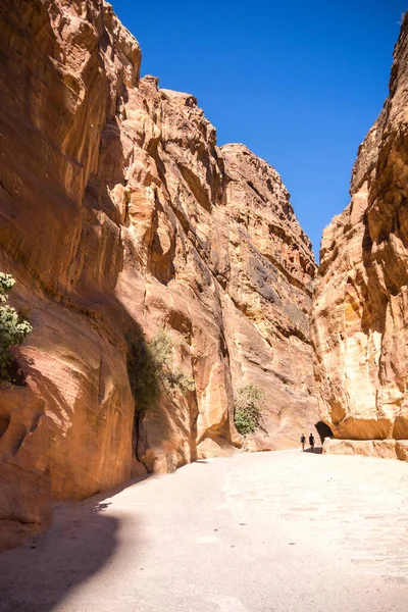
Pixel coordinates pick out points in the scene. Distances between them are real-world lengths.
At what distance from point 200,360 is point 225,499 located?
14.6 metres

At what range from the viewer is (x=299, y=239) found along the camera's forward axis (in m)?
58.9

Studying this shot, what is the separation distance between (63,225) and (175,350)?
9.38 meters

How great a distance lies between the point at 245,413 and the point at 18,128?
2554 centimetres

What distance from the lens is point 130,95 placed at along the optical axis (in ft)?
85.0

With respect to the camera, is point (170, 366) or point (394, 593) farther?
point (170, 366)

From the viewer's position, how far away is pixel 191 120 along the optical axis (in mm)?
43500

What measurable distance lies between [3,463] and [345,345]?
57.3ft

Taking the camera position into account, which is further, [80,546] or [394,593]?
[80,546]

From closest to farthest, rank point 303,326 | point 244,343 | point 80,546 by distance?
point 80,546 → point 244,343 → point 303,326

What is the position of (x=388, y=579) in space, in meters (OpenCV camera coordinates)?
(1.65, 2.45, 3.50)

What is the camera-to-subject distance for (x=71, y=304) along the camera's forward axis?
1073 centimetres

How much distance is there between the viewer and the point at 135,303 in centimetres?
1711

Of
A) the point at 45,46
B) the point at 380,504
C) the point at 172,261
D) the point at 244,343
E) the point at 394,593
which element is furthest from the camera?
the point at 244,343

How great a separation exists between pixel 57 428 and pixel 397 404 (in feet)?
41.4

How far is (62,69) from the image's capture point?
42.0 feet

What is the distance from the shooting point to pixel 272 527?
545 cm

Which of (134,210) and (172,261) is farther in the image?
(172,261)

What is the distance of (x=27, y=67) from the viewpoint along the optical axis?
10.9m

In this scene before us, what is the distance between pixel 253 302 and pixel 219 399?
1902 cm

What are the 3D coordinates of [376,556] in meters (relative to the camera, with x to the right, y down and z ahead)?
(1.82, 2.64, 4.12)

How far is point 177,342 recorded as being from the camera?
19078 mm

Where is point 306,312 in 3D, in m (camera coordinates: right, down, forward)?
(13.14, 0.85, 50.16)
